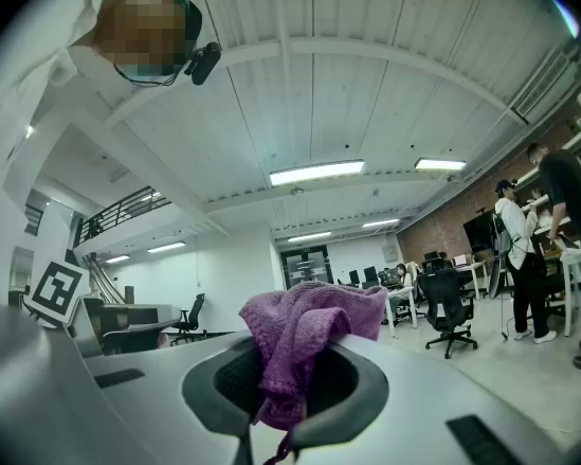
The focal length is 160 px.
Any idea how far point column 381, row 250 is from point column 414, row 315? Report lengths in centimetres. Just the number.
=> 330.5
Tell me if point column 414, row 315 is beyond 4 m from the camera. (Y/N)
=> N.
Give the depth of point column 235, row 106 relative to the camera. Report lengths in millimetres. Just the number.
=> 1310
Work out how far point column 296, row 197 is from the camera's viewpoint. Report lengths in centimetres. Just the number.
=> 309.2
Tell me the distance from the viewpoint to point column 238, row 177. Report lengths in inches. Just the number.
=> 90.0
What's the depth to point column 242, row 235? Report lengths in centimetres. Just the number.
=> 378.0
